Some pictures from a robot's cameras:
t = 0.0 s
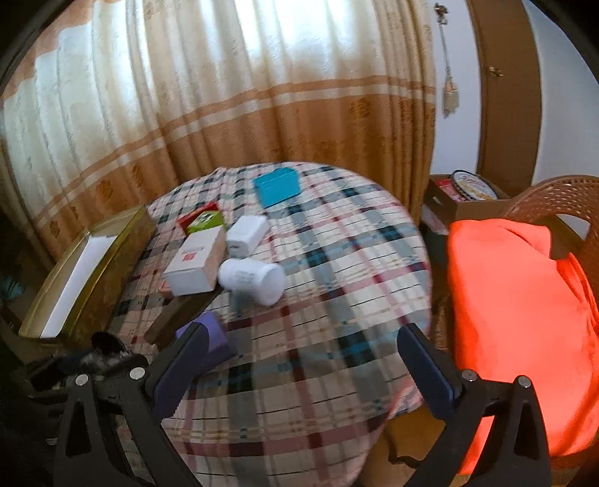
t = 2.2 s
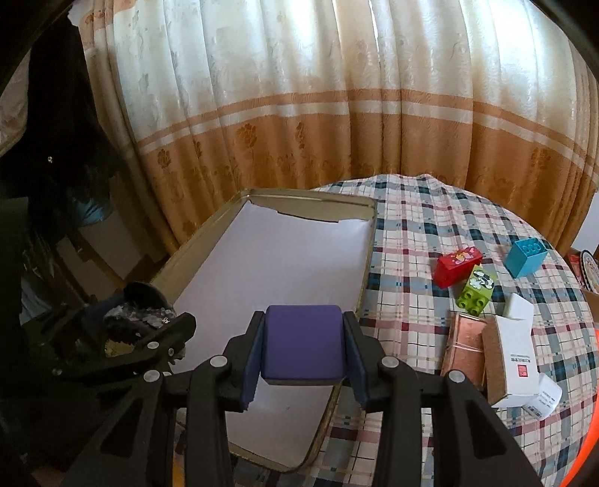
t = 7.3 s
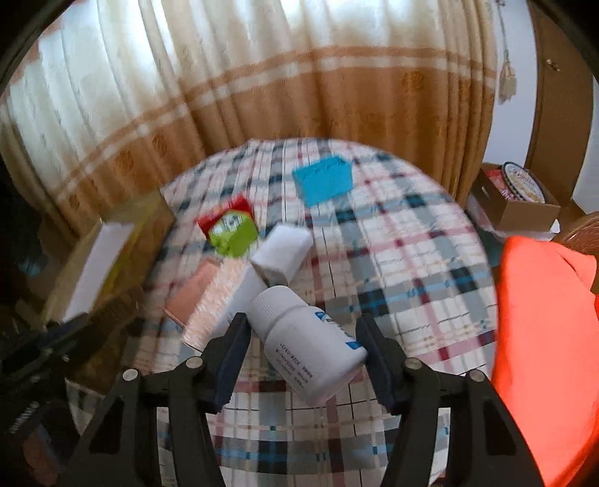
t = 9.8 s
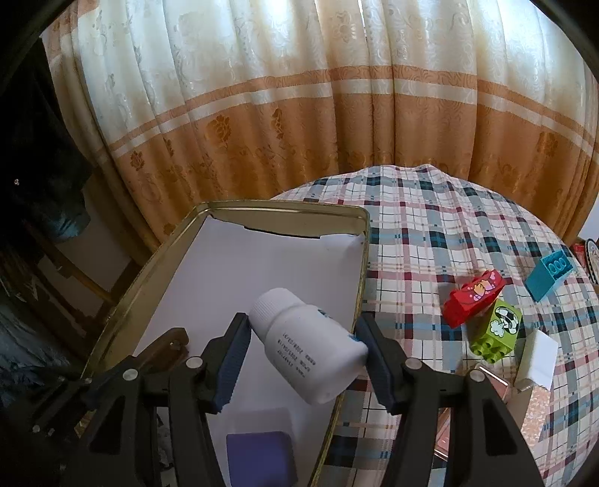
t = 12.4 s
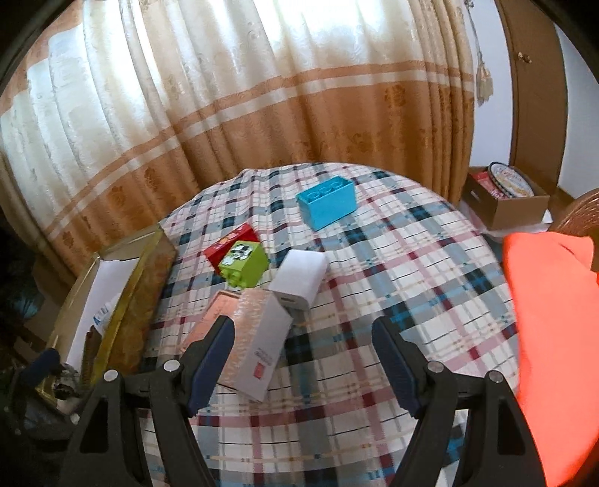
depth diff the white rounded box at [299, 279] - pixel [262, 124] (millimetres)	-310
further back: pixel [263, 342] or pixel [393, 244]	pixel [393, 244]
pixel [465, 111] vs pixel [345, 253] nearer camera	pixel [345, 253]
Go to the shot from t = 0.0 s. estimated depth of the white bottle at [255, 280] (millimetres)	173
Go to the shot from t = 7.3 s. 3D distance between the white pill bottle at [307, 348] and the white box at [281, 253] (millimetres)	122
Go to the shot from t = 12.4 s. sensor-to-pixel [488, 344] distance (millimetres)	115
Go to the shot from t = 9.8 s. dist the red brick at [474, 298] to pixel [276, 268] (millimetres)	182
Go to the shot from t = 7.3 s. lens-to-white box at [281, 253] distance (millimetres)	199
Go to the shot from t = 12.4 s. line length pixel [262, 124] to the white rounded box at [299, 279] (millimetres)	480
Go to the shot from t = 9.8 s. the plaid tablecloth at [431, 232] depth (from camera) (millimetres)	235
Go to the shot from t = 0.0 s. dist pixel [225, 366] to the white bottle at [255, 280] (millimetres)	71
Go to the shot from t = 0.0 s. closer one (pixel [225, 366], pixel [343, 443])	pixel [343, 443]
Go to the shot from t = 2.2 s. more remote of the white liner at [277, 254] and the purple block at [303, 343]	white liner
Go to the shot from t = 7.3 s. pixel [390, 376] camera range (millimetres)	70
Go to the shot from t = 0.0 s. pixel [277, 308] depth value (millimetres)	188
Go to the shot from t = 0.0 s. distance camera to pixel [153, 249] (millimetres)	308
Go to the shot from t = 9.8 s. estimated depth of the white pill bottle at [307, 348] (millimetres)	85
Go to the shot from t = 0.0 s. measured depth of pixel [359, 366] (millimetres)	131
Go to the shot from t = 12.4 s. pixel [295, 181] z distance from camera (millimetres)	362
